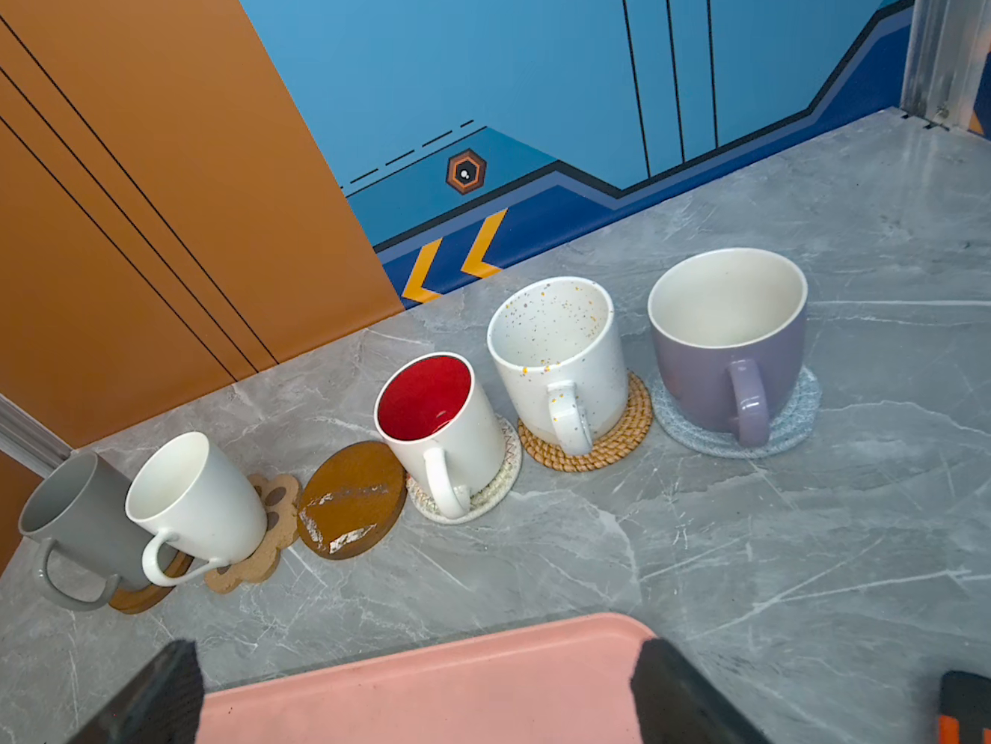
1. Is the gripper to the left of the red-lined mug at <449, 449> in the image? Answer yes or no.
yes
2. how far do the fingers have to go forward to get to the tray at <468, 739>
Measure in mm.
Approximately 114 mm.
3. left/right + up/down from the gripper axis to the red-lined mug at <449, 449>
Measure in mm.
To line the gripper up with the red-lined mug at <449, 449> in its own frame, it should move 21 mm right and 116 mm down.
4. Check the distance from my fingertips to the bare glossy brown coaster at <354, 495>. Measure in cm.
About 36.7 cm straight-line.
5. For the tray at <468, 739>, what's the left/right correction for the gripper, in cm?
2.9 cm right, roughly.
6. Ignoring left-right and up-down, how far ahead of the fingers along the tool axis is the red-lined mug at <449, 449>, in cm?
Roughly 23.6 cm.
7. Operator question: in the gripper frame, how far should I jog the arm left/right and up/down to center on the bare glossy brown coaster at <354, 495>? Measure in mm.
Move the gripper 59 mm left and 205 mm down.
